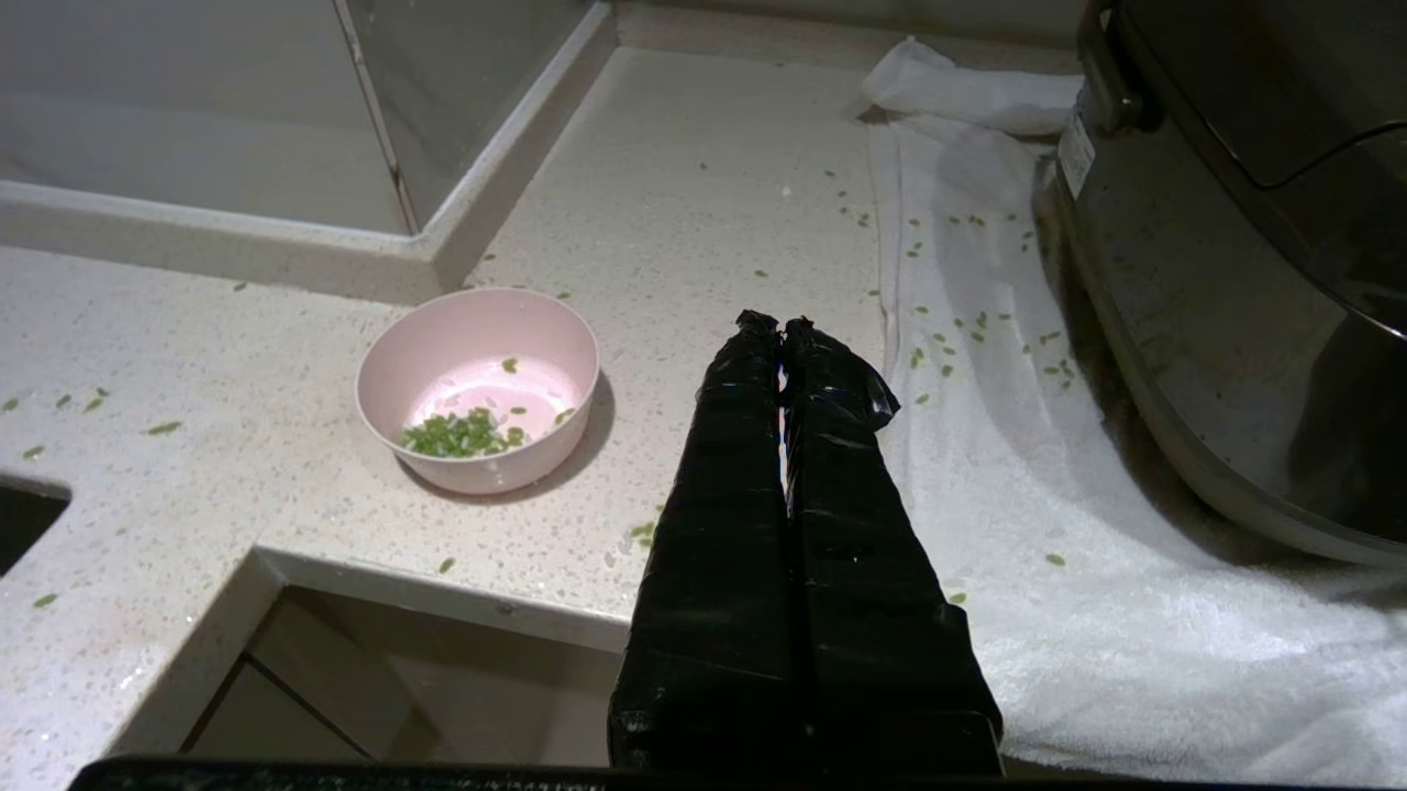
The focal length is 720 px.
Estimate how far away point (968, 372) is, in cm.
41.9
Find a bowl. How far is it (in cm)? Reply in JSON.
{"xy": [490, 349], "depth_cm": 41.2}
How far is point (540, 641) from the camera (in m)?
0.376
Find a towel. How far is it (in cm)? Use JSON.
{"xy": [1194, 649], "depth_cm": 31.1}
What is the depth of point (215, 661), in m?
0.328
